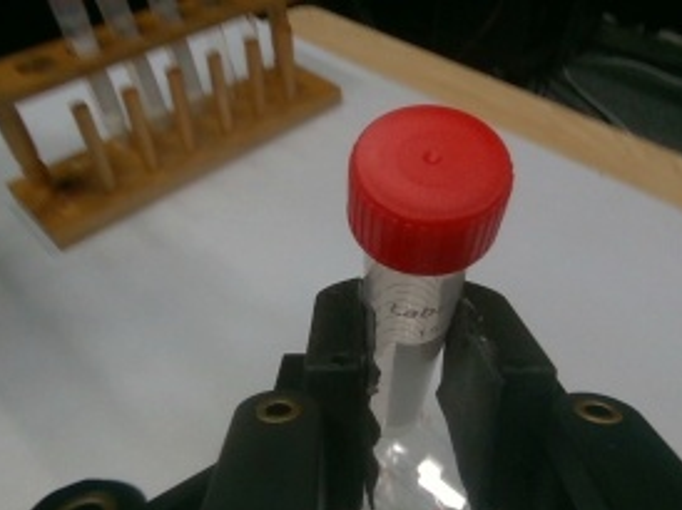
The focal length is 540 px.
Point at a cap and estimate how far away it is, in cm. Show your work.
Pixel: (431, 177)
Edges: (430, 105), (430, 274)
Apparent size = 274 - 105 = 169 px
True size ≈ 1.8 cm
Depth = focal length * true size / apparent size = 540 * 1.8 / 169 = 5.8 cm
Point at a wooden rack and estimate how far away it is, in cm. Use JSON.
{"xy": [83, 192], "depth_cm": 34.1}
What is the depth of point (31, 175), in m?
0.33
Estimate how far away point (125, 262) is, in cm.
32.2
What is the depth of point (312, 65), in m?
0.48
